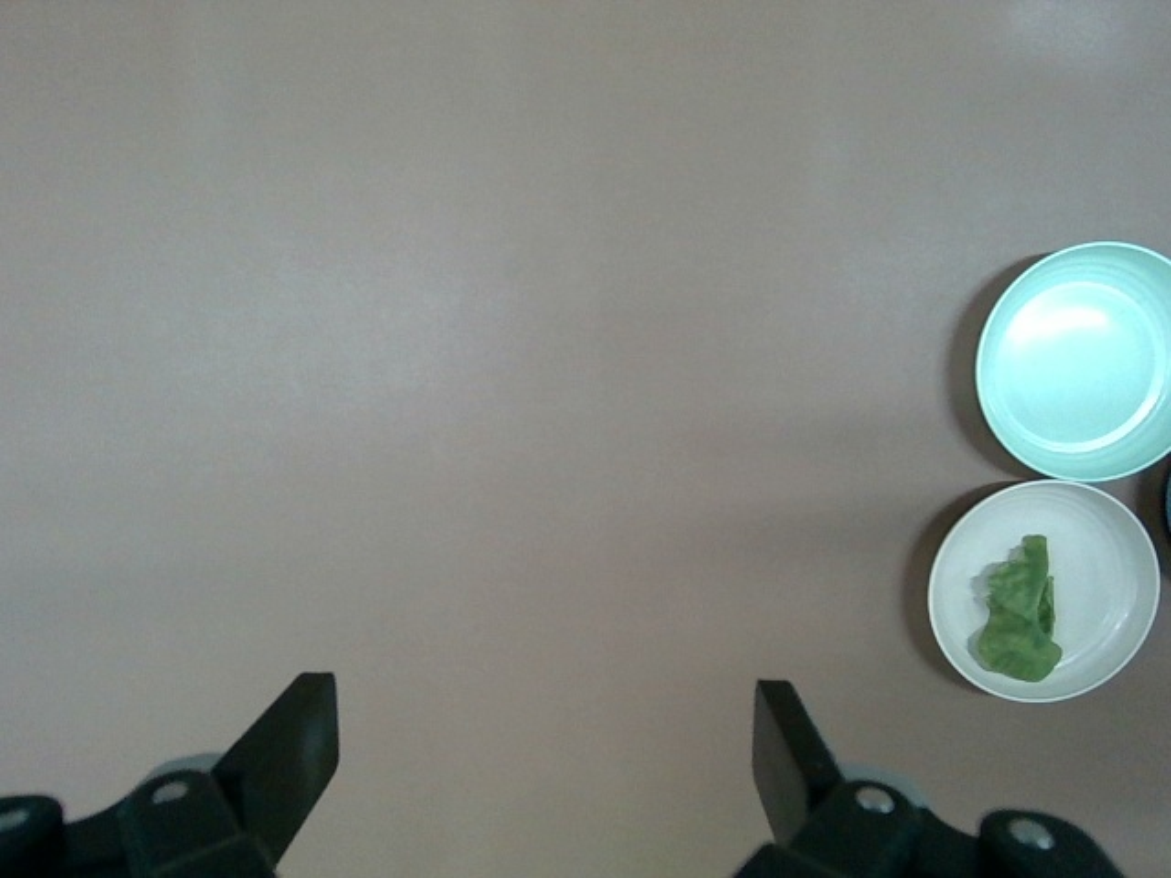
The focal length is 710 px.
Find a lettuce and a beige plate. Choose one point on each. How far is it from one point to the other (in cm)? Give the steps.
Lettuce: at (1018, 611), depth ~ 59.5 cm
Beige plate: at (1106, 567), depth ~ 62.2 cm
Offset in the image plane ~ 10.0 cm
Depth offset = 62.2 - 59.5 = 2.7 cm
Straight-line distance = sqrt(offset in the image plane**2 + depth offset**2) = sqrt(10.0**2 + 2.7**2) = 10.4 cm
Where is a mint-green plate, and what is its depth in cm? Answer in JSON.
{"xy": [1080, 363], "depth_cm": 60.3}
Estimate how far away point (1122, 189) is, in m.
0.59
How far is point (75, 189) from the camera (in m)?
0.60
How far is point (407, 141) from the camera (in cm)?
59.4
